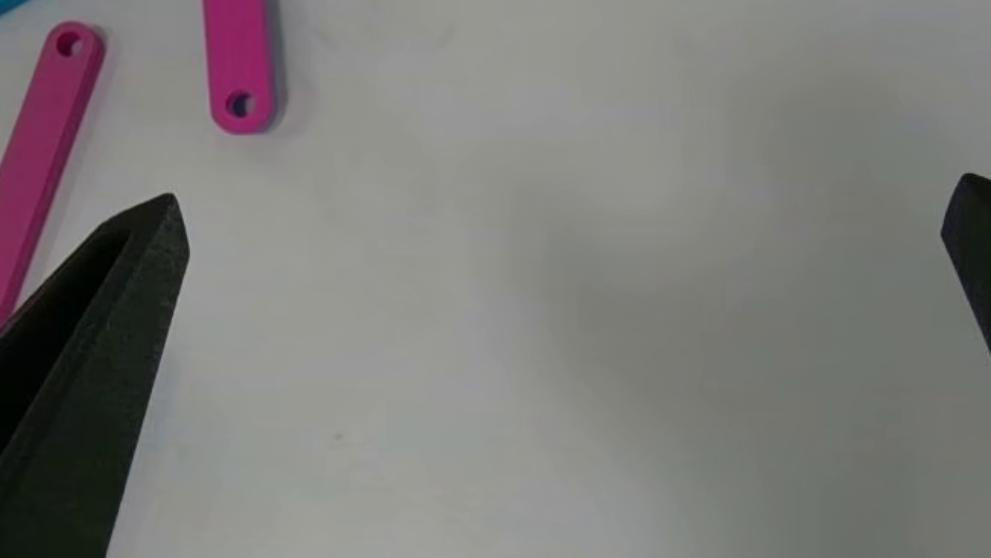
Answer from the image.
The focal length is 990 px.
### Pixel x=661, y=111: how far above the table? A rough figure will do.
roughly 0 in

